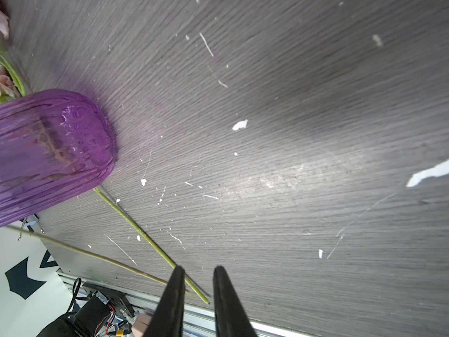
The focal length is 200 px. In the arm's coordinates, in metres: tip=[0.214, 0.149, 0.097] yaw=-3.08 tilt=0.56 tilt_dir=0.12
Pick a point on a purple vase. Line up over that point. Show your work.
Purple vase: pixel (26, 153)
Going straight down, the gripper lands at: (255, 183)
Offset right in the picture ≈ -0.180 m
Offset up in the picture ≈ 0.015 m
Picture right, in the arm's axes = (cos(yaw), sin(yaw)) = (cos(-3.08), sin(-3.08)) = (-0.998, -0.062)
Picture up, in the arm's axes = (-sin(yaw), cos(yaw)) = (0.062, -0.998)
Move = offset right · picture right + offset up · picture up = -0.180 · (-0.998, -0.062) + 0.015 · (0.062, -0.998) = (0.181, -0.004) m
New position = tip + move = (0.214, 0.149) + (0.181, -0.004) = (0.395, 0.145) m
Length of the move = √(0.181² + (-0.004)²) = 0.181 m
Lined up before moving (within 0.02 m)? 0.181 ≥ 0.02, so no
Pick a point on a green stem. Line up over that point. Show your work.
Green stem: pixel (118, 209)
Going straight down, the gripper lands at: (255, 183)
Offset right in the picture ≈ -0.186 m
Offset up in the picture ≈ -0.101 m
Picture right, in the arm's axes = (cos(yaw), sin(yaw)) = (cos(-3.08), sin(-3.08)) = (-0.998, -0.062)
Picture up, in the arm's axes = (-sin(yaw), cos(yaw)) = (0.062, -0.998)
Move = offset right · picture right + offset up · picture up = -0.186 · (-0.998, -0.062) + (-0.101) · (0.062, -0.998) = (0.179, 0.112) m
New position = tip + move = (0.214, 0.149) + (0.179, 0.112) = (0.393, 0.261) m
Length of the move = √(0.179² + 0.112²) = 0.211 m
Lined up before moving (within 0.02 m)? 0.211 ≥ 0.02, so no
